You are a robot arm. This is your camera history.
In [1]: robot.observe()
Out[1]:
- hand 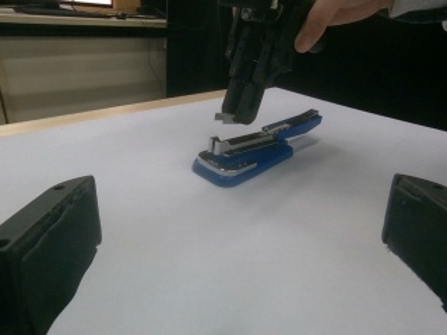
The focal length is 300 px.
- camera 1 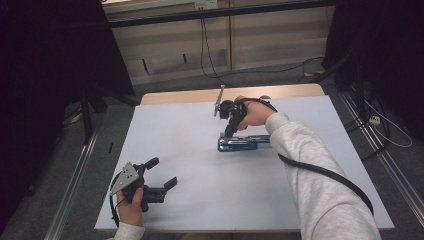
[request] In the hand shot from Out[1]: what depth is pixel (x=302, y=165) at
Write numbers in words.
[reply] Thirty-seven centimetres
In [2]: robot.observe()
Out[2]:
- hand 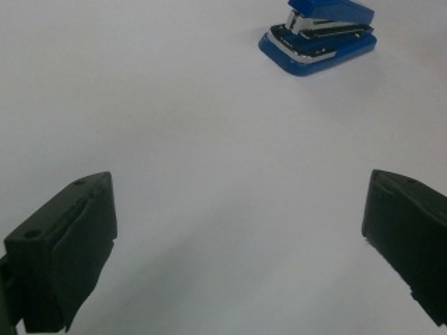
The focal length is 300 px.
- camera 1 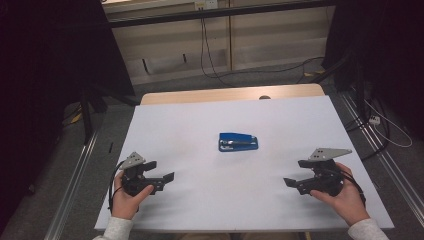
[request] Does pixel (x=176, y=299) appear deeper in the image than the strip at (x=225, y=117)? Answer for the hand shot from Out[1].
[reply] No
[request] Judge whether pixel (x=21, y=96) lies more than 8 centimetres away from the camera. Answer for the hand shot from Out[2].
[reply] Yes
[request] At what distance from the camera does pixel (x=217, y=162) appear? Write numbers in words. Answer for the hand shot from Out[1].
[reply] Thirty-one centimetres
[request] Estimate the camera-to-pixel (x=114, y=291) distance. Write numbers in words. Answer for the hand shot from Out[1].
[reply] Eighteen centimetres
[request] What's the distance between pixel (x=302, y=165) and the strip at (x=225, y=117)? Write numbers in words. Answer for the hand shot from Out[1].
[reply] Twelve centimetres
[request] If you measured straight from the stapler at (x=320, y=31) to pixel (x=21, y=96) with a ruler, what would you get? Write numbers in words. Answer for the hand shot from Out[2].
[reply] Twenty-four centimetres
